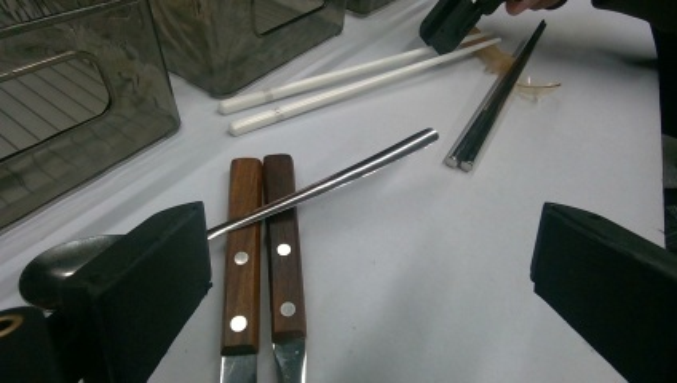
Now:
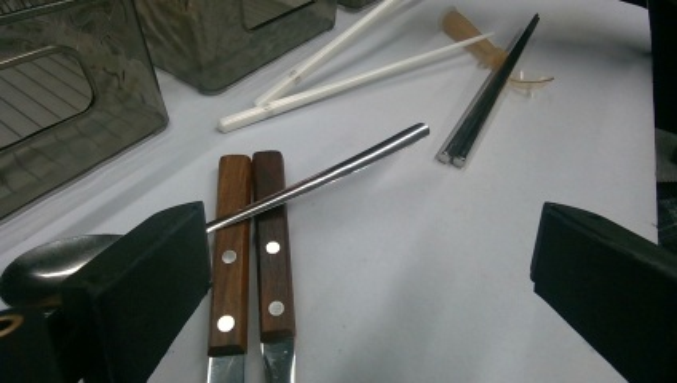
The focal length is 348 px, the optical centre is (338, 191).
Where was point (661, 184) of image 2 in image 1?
[668, 190]
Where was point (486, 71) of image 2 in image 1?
[492, 76]
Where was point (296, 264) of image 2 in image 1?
[306, 265]
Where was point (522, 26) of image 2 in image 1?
[529, 32]
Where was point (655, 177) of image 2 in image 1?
[662, 183]
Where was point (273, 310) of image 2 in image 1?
[285, 311]
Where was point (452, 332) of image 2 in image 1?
[460, 335]
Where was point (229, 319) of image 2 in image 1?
[241, 320]
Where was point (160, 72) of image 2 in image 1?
[173, 76]
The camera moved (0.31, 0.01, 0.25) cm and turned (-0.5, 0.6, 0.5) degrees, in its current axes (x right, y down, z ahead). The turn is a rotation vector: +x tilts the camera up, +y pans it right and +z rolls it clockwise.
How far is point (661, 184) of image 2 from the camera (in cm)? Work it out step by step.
In image 1: (668, 190)
Lens distortion: small
Without the rotation = (668, 190) rotated by (0.5, -0.6, -0.5) degrees = (661, 184)
Disparity in x = 661 - 661 = 0 px, too small to triangulate
Depth by eye ≈ 23.2 cm
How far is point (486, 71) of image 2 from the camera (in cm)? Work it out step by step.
In image 1: (492, 76)
Lens distortion: small
Without the rotation = (492, 76) rotated by (0.5, -0.6, -0.5) degrees = (487, 72)
Disparity in x = 487 - 486 = 1 px, too small to triangulate
Depth by eye ≈ 29.0 cm
